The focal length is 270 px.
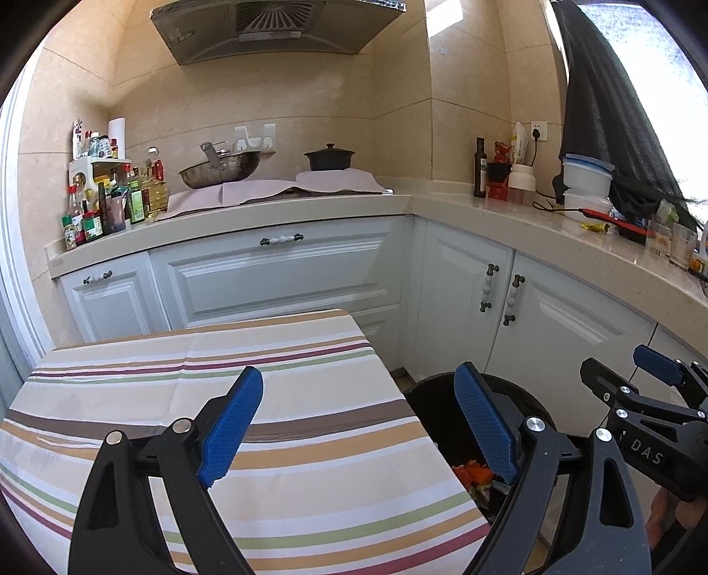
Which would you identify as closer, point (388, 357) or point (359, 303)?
point (359, 303)

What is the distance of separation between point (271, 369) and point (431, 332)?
62.9 centimetres

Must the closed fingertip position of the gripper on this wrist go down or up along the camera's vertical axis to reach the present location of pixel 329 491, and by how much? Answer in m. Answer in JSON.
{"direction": "down", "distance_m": 0.141}

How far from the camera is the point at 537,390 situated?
47.6 cm

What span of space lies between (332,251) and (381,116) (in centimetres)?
79.9

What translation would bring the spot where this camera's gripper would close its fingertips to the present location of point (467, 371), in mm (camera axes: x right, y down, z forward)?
(46, -4, -27)

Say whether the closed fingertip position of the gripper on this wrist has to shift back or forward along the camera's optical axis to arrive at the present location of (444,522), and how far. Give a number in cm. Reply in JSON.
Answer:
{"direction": "forward", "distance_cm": 3.2}

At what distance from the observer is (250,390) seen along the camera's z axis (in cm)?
10.0

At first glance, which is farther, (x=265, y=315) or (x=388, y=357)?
(x=388, y=357)

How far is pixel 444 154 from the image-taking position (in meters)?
0.844

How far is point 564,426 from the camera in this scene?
397mm

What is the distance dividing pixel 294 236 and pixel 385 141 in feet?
2.438

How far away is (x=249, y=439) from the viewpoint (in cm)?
24.8

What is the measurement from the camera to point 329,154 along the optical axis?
900mm

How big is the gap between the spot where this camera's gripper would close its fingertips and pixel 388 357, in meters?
0.962

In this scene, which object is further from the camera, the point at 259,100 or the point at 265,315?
the point at 259,100

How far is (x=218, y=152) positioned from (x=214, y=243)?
1.306 feet

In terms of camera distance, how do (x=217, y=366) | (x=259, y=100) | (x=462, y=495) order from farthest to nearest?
(x=259, y=100) → (x=217, y=366) → (x=462, y=495)

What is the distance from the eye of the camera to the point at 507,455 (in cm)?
6.3

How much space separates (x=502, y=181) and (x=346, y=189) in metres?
0.609

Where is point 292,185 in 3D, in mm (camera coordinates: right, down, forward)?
(-186, -317, 711)

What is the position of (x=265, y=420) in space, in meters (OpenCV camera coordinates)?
(-0.105, 0.141, 0.275)

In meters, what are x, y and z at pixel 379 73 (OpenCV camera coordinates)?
(0.104, -1.092, 0.988)

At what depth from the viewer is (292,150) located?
3.614 feet

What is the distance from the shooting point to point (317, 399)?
0.309 m

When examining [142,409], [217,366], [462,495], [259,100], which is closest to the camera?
[462,495]

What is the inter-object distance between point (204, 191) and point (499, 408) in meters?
0.924
